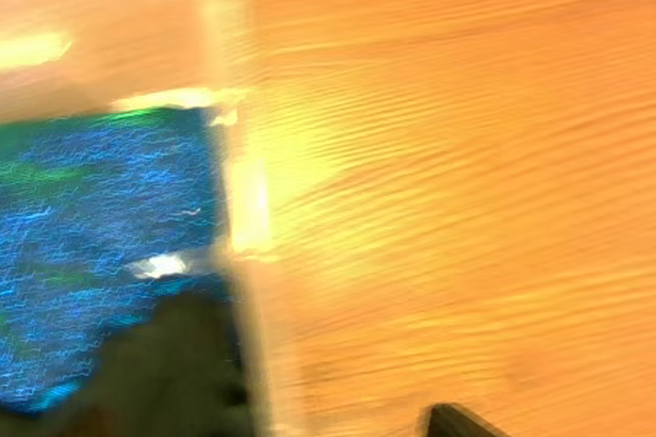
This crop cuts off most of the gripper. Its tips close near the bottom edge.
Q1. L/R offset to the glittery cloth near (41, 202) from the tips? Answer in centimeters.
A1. About 14.3 centimeters left, I think.

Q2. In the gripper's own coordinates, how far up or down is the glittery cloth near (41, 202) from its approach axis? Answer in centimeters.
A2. Move 2.3 centimeters down.

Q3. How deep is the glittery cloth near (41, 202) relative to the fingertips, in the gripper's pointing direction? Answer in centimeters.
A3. 21.2 centimeters ahead.

